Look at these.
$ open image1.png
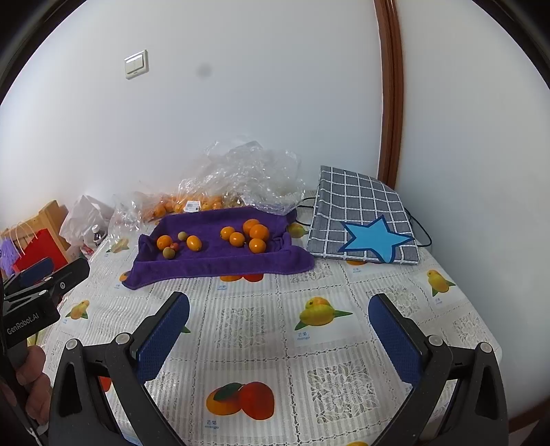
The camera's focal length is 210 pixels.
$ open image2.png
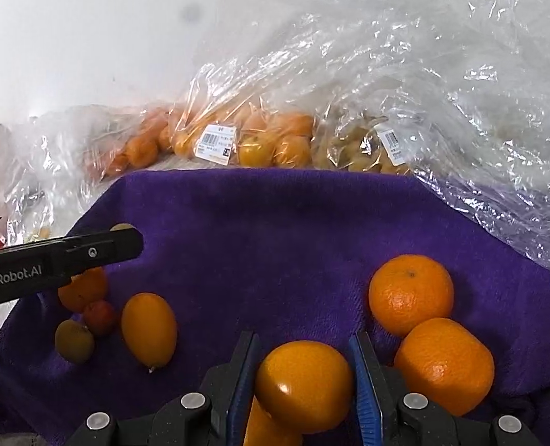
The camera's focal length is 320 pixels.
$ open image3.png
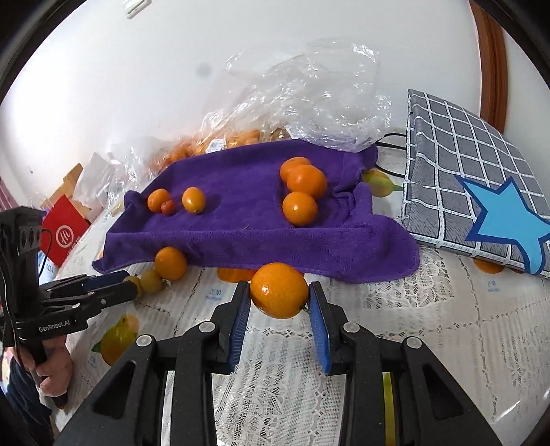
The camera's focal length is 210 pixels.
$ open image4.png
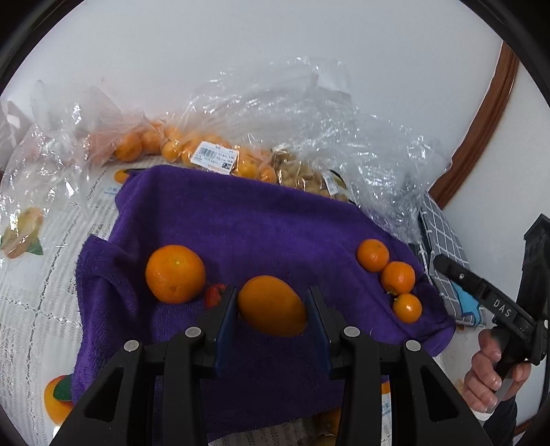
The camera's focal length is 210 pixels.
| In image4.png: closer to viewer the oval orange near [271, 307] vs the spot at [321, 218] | the oval orange near [271, 307] |
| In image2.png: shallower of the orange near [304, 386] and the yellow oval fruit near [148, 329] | the orange |
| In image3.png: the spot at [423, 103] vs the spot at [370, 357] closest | the spot at [370, 357] |
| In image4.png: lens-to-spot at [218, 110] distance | 26.5 cm |
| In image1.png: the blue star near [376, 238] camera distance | 41.9 cm |
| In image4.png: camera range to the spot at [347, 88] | 30.2 cm |
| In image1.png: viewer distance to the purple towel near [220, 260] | 37.4 cm |
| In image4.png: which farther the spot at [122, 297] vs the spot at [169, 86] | the spot at [169, 86] |
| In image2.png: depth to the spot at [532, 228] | 12.7 cm |
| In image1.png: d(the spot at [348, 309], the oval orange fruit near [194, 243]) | 33.7 cm |
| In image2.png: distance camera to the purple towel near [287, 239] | 21.1 cm |
